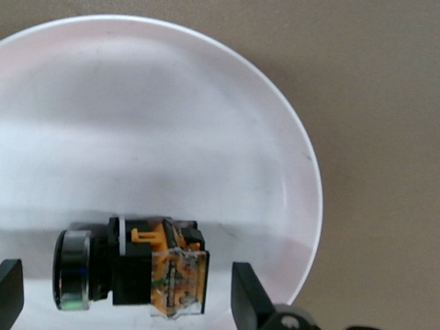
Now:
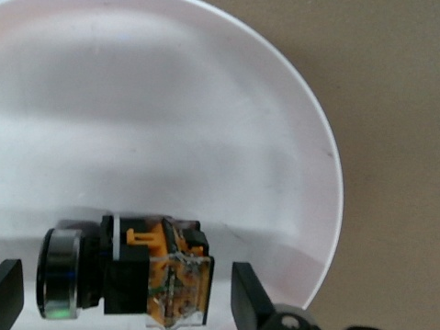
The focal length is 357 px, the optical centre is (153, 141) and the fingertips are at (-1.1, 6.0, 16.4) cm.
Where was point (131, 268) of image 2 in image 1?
[136, 263]
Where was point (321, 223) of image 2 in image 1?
[304, 220]
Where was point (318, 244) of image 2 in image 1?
[303, 239]
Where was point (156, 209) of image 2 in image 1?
[157, 210]
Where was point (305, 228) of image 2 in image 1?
[291, 225]
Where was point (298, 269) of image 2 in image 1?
[286, 262]
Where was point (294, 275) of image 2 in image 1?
[283, 267]
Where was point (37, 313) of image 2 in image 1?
[52, 306]
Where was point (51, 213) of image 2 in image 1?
[63, 216]
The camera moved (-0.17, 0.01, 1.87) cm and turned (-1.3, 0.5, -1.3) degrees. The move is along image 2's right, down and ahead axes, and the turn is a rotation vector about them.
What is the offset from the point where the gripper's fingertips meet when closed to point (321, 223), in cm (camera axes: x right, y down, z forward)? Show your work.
Match in image 1: (304, 220)
Lens distortion: small
With the camera's turn undone = (304, 220) rotated by (1.3, -0.5, 1.3) degrees = (298, 215)
Disparity in x = 298 − 321 = -23 px
Pixels from centre = 298 − 153 = 145 px
Depth = (focal length × move right − pixels from centre × move ahead) / disparity = (357 × (-0.17) − 145 × 1.87) / (-23) = (-60.69 − 271.15) / (-23) = -331.84 / (-23) = 14.4 cm
Right of the camera = (x − centre x) × depth / focal length = (321 − 153) × 14.4 / 357 = 6.8 cm
Down from the camera = (y − centre y) × depth / focal length = (223 − 141) × 14.4 / 357 = 3.3 cm
From the fingertips = (right, down, depth) − fingertips = (6.8, 3.3, 14.4) − (-1.1, 6.0, 16.4) = (7.9, -2.7, -2.0) cm
Between the fingers? no
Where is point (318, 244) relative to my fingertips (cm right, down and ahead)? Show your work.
Match in image 1: (303, 239)
Lens distortion: small
With the camera's turn undone = (303, 239) rotated by (1.3, -0.5, 1.3) degrees = (296, 233)
Disparity in x = 296 − 318 = -22 px
Pixels from centre = 296 − 153 = 143 px
Depth = (focal length × move right − pixels from centre × move ahead) / disparity = (357 × (-0.17) − 143 × 1.87) / (-22) = (-60.69 − 267.41) / (-22) = -328.1 / (-22) = 14.9 cm
Right of the camera = (x − centre x) × depth / focal length = (318 − 153) × 14.9 / 357 = 6.9 cm
Down from the camera = (y − centre y) × depth / focal length = (244 − 141) × 14.9 / 357 = 4.3 cm
From the fingertips = (right, down, depth) − fingertips = (6.9, 4.3, 14.9) − (-1.1, 6.0, 16.4) = (8.0, -1.7, -1.5) cm
Between the fingers? no
